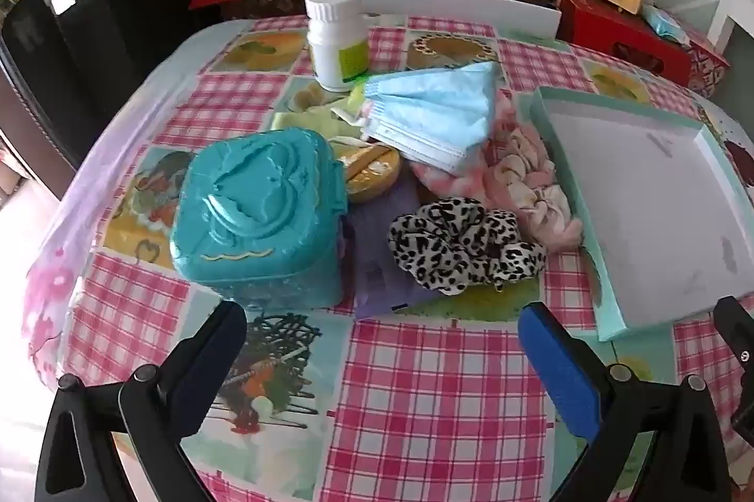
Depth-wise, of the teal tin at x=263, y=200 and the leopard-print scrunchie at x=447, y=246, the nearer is the teal tin.
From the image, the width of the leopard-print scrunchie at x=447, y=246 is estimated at 0.05 metres.
